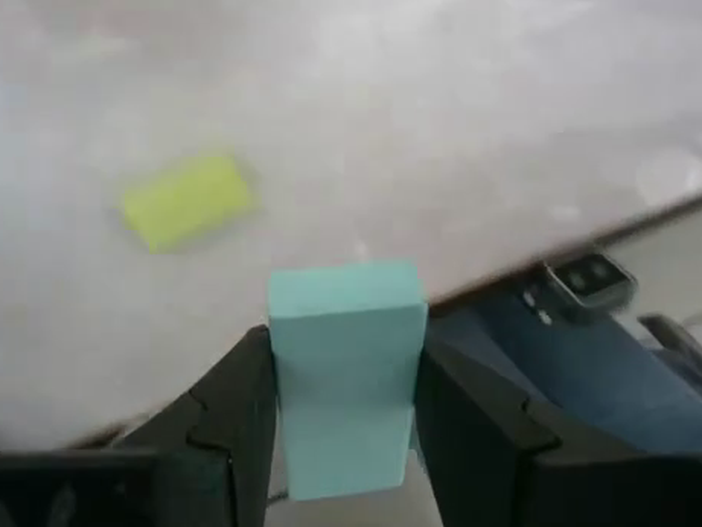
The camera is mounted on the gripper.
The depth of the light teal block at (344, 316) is 8.9 cm.
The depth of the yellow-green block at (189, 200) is 25.4 cm.
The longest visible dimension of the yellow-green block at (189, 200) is 6.8 cm.
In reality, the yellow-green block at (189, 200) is 3.9 cm wide.
